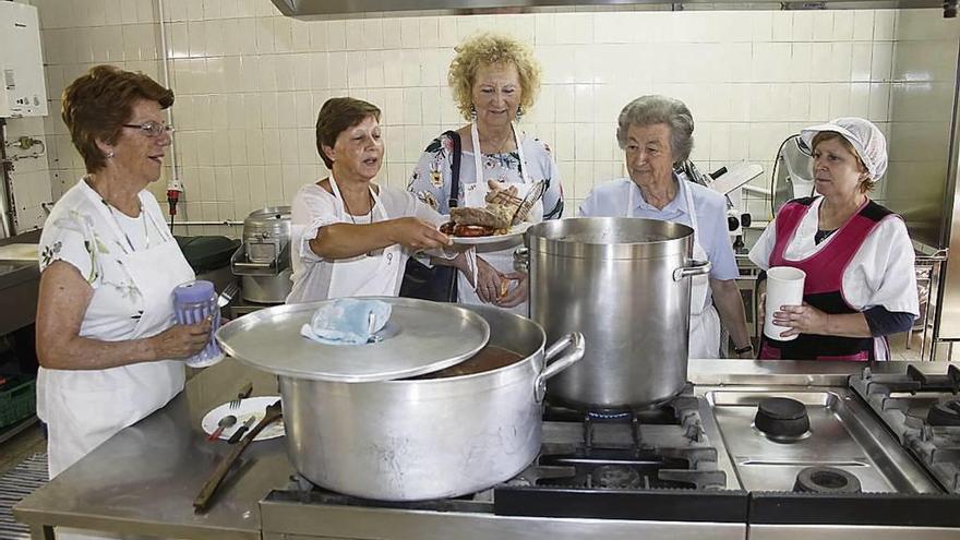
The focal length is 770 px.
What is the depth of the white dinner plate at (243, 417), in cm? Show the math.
Edges: (203, 432), (282, 422)
Real size parallel to the image plane ≈ 16.2 cm
Apparent size = √((282 - 203)² + (432 - 422)²) = 80 px
Distance from the camera = focal length × real size / apparent size = 770 × 16.2 / 80 = 155.9 cm
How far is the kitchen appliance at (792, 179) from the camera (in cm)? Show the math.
Edges: (798, 133), (774, 216)
Real size parallel to the image plane ≈ 41.8 cm
Apparent size = √((798 - 774)² + (216 - 133)²) = 86 px
Distance from the camera = focal length × real size / apparent size = 770 × 41.8 / 86 = 374.3 cm
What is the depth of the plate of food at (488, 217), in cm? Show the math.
Edges: (442, 231), (539, 200)
Real size parallel to the image plane ≈ 28.2 cm
Apparent size = √((539 - 442)² + (231 - 200)²) = 102 px
Distance from the camera = focal length × real size / apparent size = 770 × 28.2 / 102 = 212.9 cm
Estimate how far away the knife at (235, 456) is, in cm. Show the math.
Edges: (281, 403), (194, 511)
Real size parallel to the image plane ≈ 23.5 cm
Apparent size = √((281 - 194)² + (511 - 403)²) = 139 px
Distance from the camera = focal length × real size / apparent size = 770 × 23.5 / 139 = 130.2 cm
